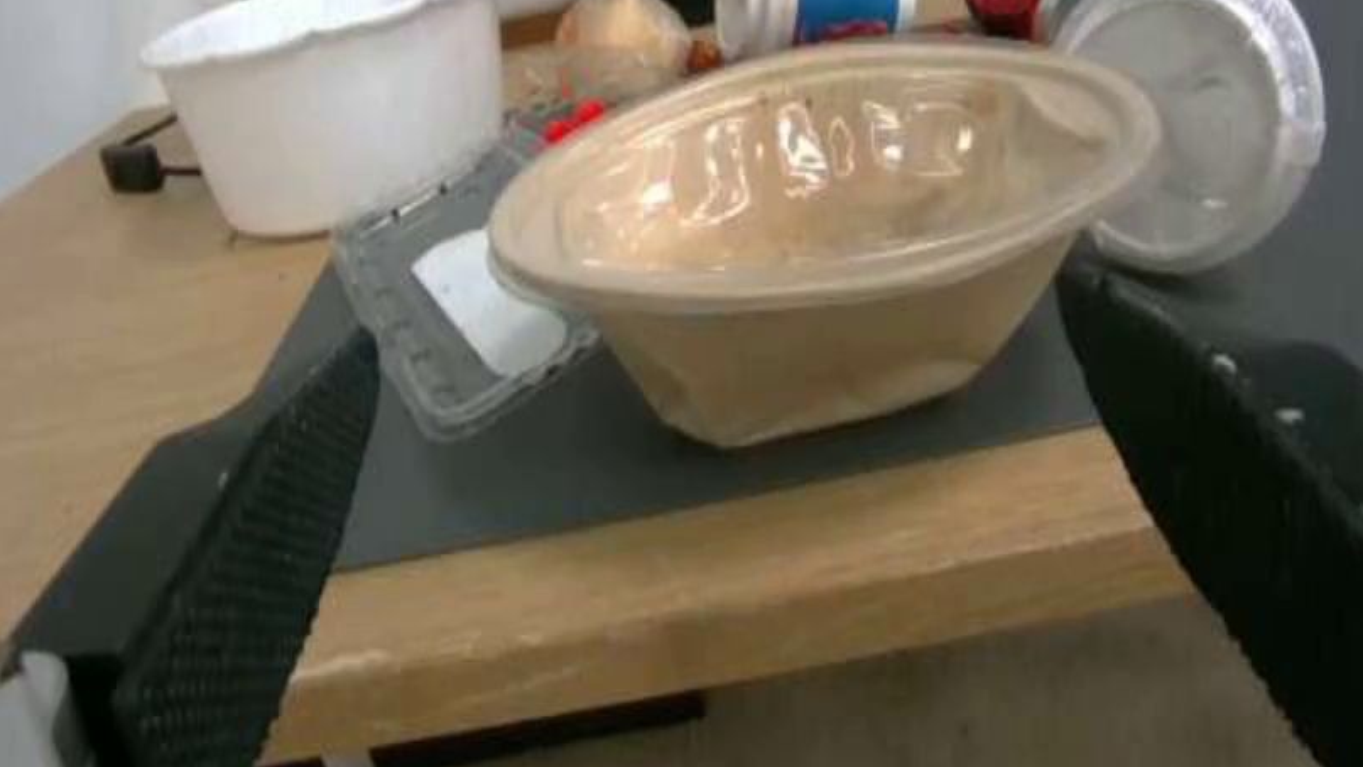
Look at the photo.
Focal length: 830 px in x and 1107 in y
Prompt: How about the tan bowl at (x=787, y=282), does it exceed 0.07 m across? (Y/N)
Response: Y

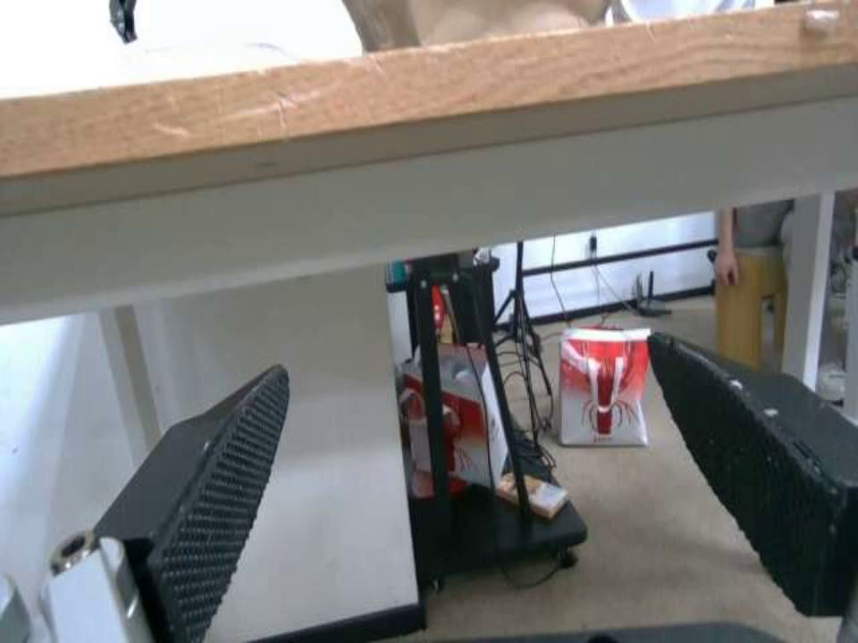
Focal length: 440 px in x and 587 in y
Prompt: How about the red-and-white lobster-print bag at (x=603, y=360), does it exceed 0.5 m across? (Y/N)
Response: N

